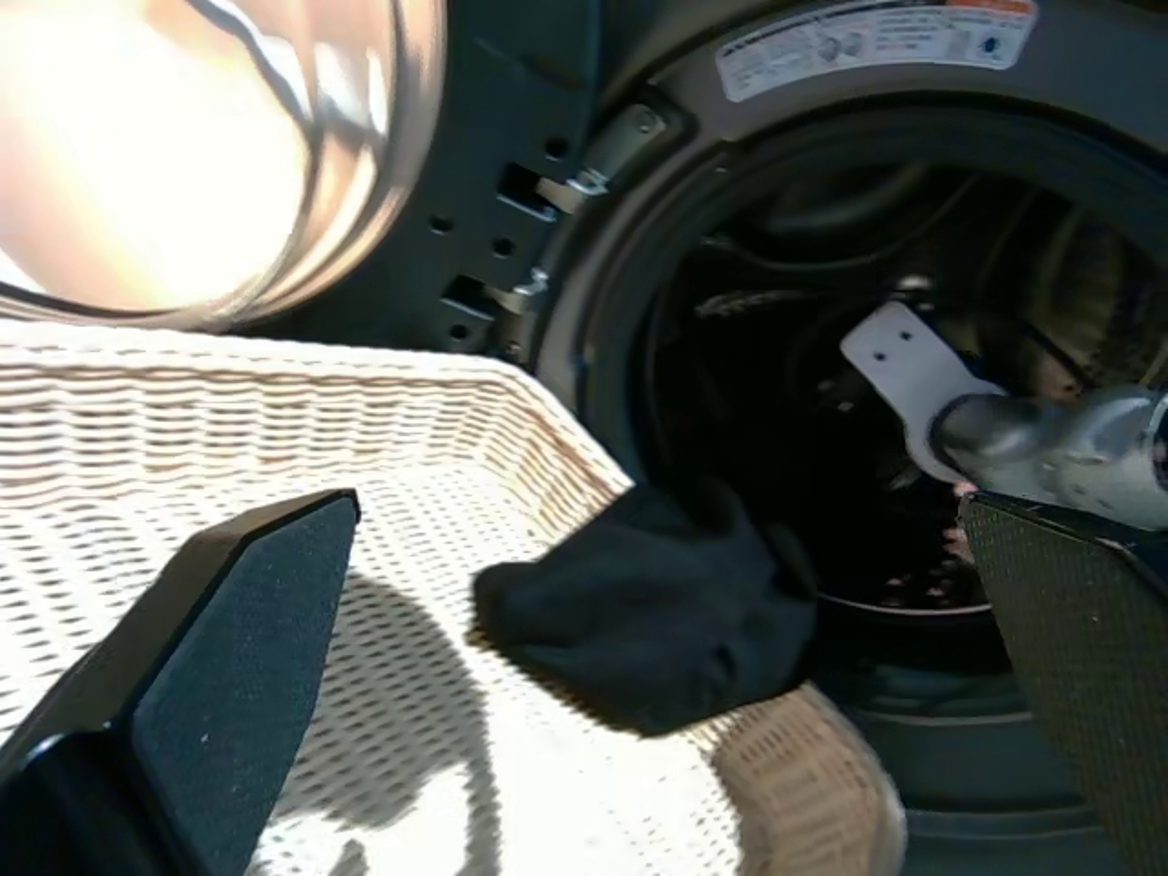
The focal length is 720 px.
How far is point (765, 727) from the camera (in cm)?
37.9
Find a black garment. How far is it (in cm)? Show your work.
Location: (667, 615)
Edges: (600, 515), (710, 715)
Span in pixels = √((710 − 600)² + (715 − 515)²) = 228 px
True span ≈ 11.7 cm
Distance = focal length × true span / span in pixels = 720 × 11.7 / 228 = 36.9 cm
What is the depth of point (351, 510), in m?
0.105
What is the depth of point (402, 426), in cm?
38.3
